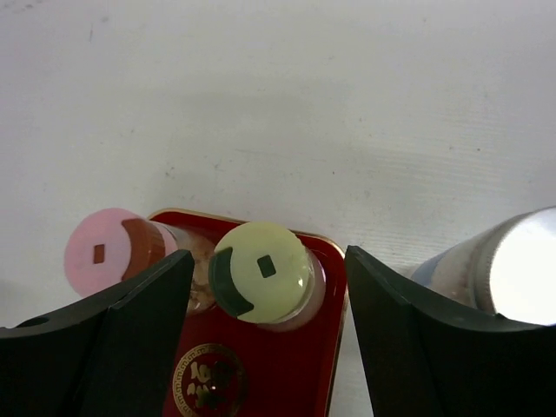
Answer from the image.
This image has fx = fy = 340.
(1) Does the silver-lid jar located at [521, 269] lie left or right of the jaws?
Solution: right
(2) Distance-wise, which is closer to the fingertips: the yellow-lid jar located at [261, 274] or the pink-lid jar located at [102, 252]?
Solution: yellow-lid jar
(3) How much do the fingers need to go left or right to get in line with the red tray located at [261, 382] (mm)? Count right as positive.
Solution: -8
